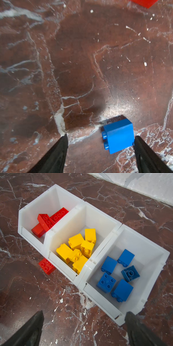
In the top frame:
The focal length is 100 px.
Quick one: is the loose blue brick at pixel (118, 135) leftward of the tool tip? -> nope
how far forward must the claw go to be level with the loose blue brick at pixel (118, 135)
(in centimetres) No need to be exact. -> Measured along the approach axis, the fingertips are short of the loose blue brick at pixel (118, 135) by 3 cm.
